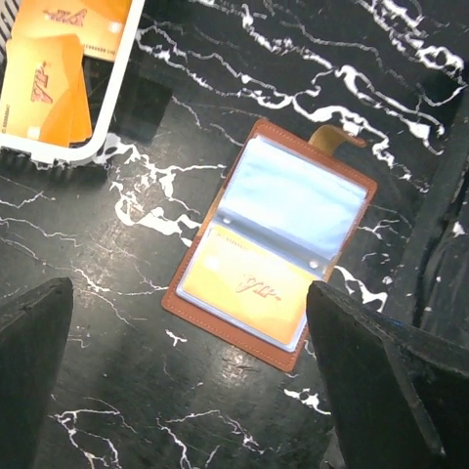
In the image, is the card holder at 291,200 down or up with respect to the orange-gold card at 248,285?
Answer:
Up
Quick check: is the card holder at 291,200 less than 200 mm wide? Write 1 for yes and 0 for no.
Answer:
1
